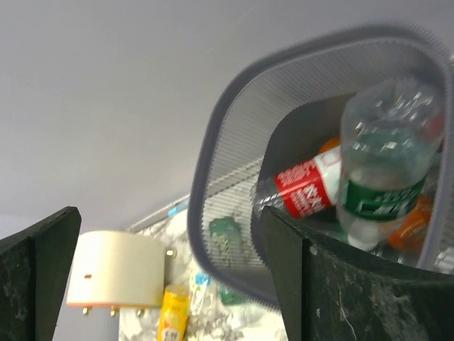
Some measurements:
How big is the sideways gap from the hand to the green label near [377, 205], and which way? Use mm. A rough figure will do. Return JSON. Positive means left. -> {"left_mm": -172}
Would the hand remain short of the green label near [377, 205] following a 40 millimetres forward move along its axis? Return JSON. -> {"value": true}
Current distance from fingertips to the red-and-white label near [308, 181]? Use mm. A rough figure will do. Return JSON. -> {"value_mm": 256}
